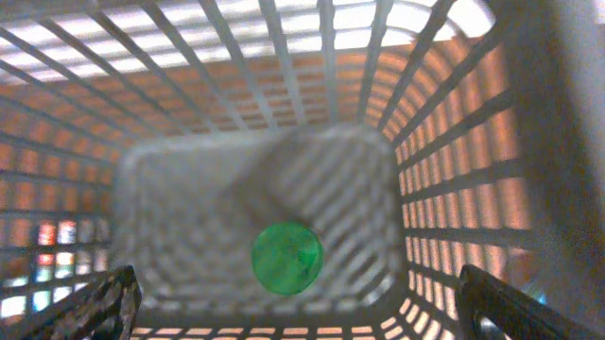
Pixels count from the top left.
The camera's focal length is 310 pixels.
range to the spot at pixel (133, 296)	8.1 cm
the spot at pixel (385, 37) depth value	21.5 cm
the spot at pixel (528, 275) observed depth	15.7 cm
the spot at pixel (442, 44) ↔ the spot at pixel (385, 37) distance	4.1 cm
the spot at pixel (479, 279) depth estimate	7.7 cm
